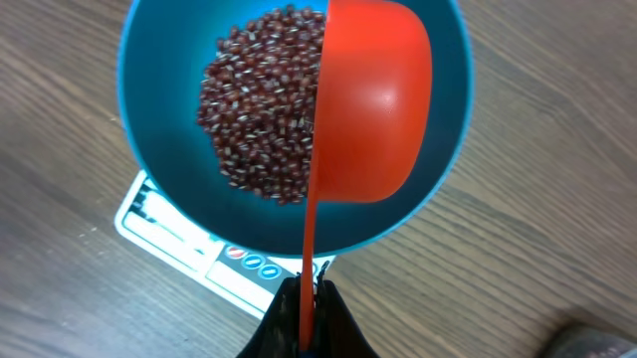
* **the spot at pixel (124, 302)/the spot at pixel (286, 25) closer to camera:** the spot at pixel (286, 25)
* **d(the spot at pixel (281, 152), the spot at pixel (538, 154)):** 0.212 m
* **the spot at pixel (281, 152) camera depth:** 0.194 m
